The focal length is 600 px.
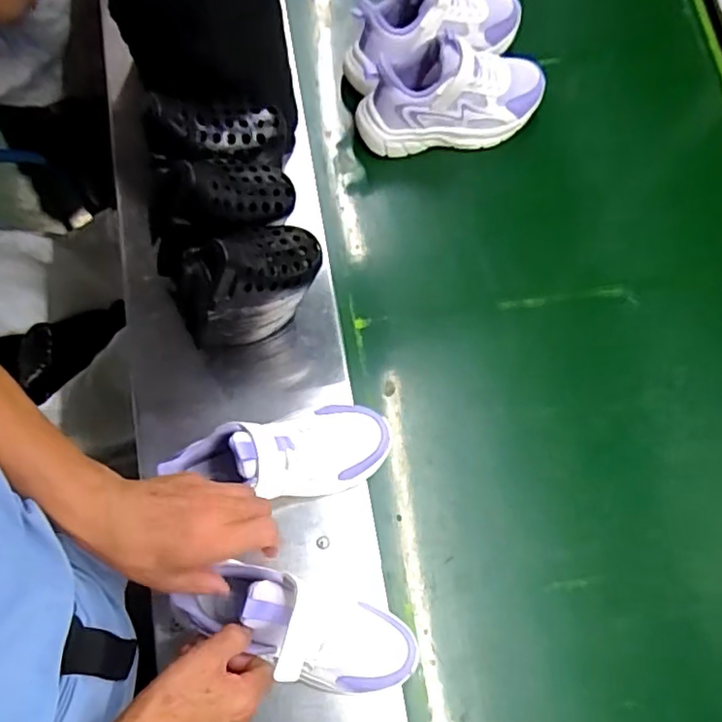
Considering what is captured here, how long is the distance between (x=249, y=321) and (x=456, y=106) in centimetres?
39.1

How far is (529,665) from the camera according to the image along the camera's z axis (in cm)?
59.8

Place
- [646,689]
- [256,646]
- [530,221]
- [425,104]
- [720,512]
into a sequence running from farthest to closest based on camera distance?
[530,221] → [425,104] → [720,512] → [646,689] → [256,646]

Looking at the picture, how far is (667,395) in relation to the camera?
0.73 m

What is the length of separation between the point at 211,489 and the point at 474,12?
71.3 cm

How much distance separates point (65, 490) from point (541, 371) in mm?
542

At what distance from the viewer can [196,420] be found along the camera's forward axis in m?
0.63

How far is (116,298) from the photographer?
119.6cm

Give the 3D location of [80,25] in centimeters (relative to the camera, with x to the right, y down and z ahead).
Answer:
(-49.0, -55.6, 111.3)

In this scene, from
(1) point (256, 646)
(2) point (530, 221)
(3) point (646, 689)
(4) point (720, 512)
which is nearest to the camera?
(1) point (256, 646)

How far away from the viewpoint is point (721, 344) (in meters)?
0.77

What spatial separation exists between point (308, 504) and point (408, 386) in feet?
0.61

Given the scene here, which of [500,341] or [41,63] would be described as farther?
[41,63]

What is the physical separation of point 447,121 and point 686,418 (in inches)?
17.73

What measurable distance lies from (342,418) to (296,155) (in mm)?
380

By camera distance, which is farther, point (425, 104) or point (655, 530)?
point (425, 104)

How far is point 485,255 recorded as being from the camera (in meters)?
0.96

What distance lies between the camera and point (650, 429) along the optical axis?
0.71 meters

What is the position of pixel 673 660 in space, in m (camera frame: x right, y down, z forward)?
(0.325, 0.318, 0.618)

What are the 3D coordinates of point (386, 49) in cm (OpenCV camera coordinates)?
(2.2, -35.7, 81.2)

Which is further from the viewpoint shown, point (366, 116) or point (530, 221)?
point (530, 221)

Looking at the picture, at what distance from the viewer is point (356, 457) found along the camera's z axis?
0.59m

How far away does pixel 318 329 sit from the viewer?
696 millimetres
